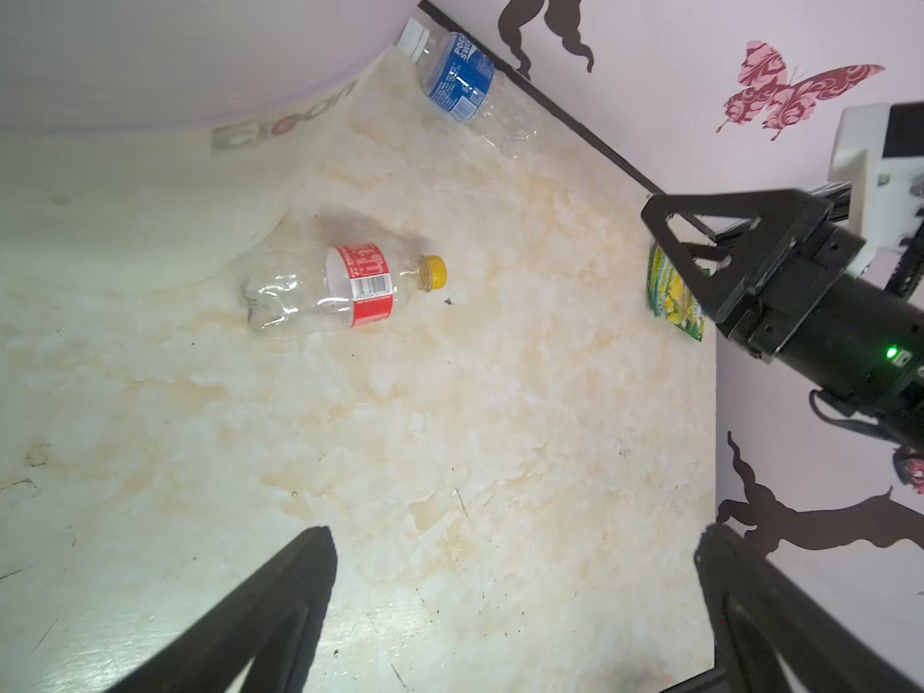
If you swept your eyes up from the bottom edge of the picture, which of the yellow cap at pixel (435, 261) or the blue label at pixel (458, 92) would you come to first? The yellow cap
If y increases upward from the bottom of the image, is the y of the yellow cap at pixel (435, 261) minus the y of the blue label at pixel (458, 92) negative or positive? Negative
